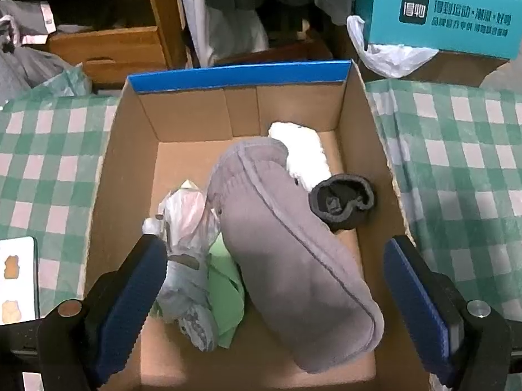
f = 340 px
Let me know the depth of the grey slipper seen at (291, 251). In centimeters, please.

25.9 cm

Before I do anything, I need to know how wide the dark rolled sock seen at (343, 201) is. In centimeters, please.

5.0 cm

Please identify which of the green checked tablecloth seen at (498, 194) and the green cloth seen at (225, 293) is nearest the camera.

the green cloth

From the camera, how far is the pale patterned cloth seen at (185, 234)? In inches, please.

10.6 in

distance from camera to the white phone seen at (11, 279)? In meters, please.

0.290 m

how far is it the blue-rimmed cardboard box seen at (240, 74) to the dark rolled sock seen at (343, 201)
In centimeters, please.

15.1 cm

